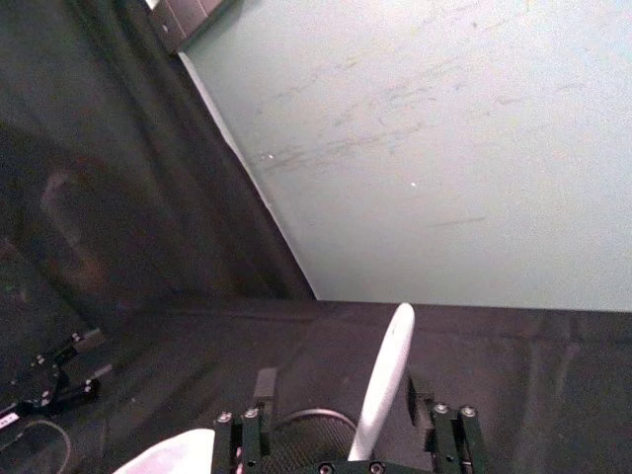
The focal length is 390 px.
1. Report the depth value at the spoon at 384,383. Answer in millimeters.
158 mm
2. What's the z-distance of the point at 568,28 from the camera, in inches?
19.2 in
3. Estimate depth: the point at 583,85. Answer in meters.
0.510 m
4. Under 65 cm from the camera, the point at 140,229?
no
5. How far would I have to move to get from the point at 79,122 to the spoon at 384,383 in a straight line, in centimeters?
91.2 cm
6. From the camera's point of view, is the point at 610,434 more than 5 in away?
yes
